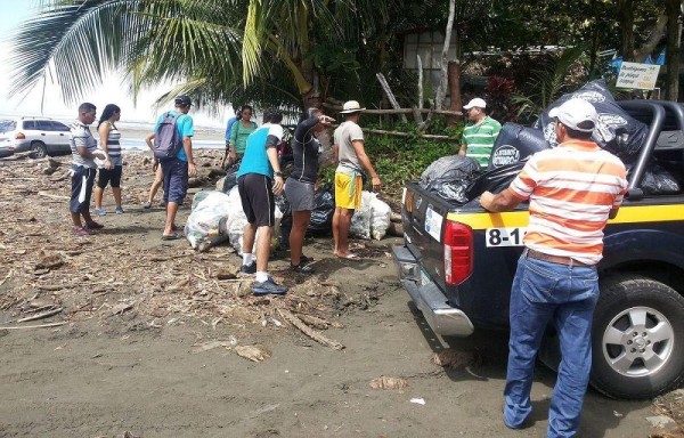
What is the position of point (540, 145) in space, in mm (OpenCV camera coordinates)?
(1379, -510, 4227)

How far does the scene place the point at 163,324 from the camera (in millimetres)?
5102

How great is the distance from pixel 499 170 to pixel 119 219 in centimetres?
657

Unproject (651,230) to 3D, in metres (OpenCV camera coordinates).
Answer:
(1.89, 0.07, 3.72)

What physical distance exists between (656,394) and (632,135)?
166 centimetres

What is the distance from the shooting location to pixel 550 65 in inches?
479

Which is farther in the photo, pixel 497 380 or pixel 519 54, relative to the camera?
pixel 519 54

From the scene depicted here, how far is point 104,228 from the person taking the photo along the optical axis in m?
8.25

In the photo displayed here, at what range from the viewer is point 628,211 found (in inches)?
146

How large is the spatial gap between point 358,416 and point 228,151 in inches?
392

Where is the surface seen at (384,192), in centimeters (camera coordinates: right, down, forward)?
(64, -40, 912)

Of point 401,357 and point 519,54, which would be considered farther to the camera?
point 519,54

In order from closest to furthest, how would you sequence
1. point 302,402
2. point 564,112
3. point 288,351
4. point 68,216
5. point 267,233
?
1. point 564,112
2. point 302,402
3. point 288,351
4. point 267,233
5. point 68,216

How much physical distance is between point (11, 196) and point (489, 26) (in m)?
9.56

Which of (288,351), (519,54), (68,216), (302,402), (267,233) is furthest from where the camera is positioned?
(519,54)

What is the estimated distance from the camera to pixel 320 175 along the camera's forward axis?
944cm

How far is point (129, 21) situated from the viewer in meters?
9.37

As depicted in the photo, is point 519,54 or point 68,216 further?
point 519,54

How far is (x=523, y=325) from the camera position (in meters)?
3.36

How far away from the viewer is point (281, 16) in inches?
353

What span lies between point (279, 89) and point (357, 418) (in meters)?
8.84

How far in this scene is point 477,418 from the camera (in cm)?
368

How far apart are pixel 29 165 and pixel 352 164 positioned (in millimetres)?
12649
